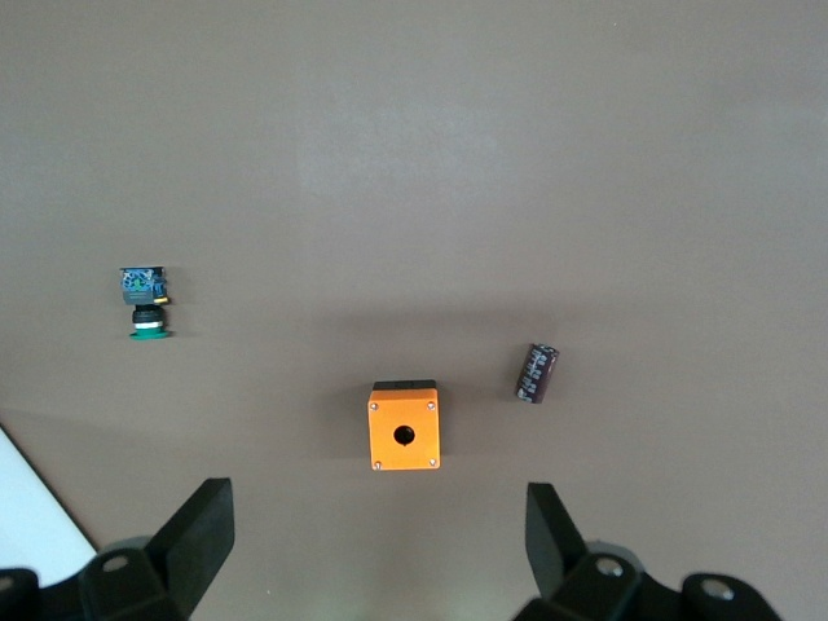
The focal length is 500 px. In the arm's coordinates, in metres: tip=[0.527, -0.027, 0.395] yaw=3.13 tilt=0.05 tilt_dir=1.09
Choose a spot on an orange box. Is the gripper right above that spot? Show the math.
Orange box: at (404, 408)
Where the gripper would land: (412, 309)
Offset right in the image ~ -0.008 m
Offset up in the image ~ -0.094 m
Image right, in the arm's axes = (cos(yaw), sin(yaw)) = (cos(3.13), sin(3.13)) = (-1.000, 0.012)
Image up, in the arm's axes = (-sin(yaw), cos(yaw)) = (-0.012, -1.000)
Move = offset right * image right + offset up * image up = -0.008 * (-1.000, 0.012) + (-0.094) * (-0.012, -1.000) = (0.009, 0.094) m
Goal = tip + move = (0.527, -0.027) + (0.009, 0.094) = (0.536, 0.067) m
Distance to move = sqrt(0.009**2 + 0.094**2) = 0.094 m
Lined up (within 0.02 m)? 0.094 >= 0.02, so no
